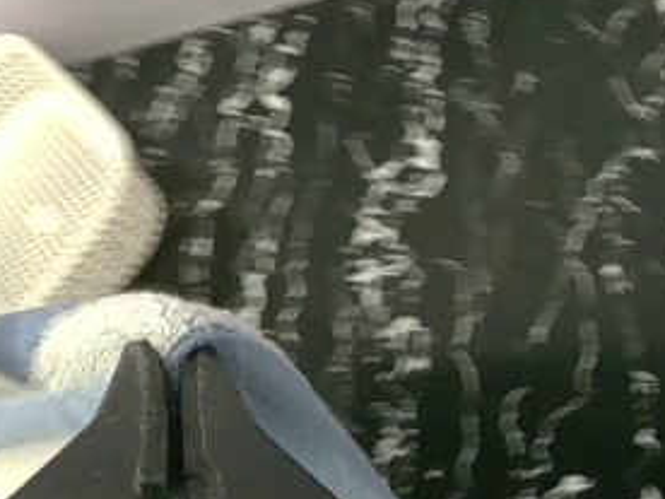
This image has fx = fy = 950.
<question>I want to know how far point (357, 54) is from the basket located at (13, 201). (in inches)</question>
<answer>about 15.3 in</answer>
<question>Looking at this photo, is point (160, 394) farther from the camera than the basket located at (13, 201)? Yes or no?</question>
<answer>no</answer>
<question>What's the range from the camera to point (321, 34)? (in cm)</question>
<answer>about 81.4 cm</answer>
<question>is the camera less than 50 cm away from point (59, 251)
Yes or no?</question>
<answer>no</answer>
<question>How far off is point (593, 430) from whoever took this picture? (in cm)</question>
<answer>about 55.9 cm</answer>
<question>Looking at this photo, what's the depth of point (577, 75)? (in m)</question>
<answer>about 0.669 m</answer>
